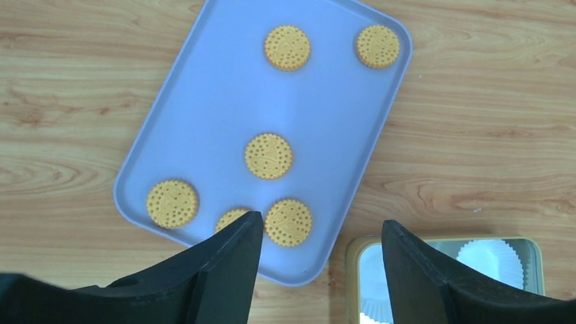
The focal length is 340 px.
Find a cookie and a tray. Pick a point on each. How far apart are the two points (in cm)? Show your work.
Cookie: pixel (287, 41), depth ≈ 36.4 cm
Tray: pixel (228, 99), depth ≈ 35.7 cm
Gap across the image ≈ 8.8 cm
Depth gap = 36.4 - 35.7 = 0.7 cm
Total distance = √(gap across the image² + depth gap²) = √(8.8² + 0.7²) = 8.8 cm
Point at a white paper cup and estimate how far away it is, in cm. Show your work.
Pixel: (488, 256)
Opposite edges: (466, 243), (523, 272)
Span in the image = √((523 - 466)² + (272 - 243)²) = 64 px
Physical span ≈ 6.5 cm
Distance = focal length × physical span / span in the image = 340 × 6.5 / 64 = 34.5 cm
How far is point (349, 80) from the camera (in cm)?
37.3
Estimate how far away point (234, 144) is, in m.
0.354
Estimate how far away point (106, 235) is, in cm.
33.5
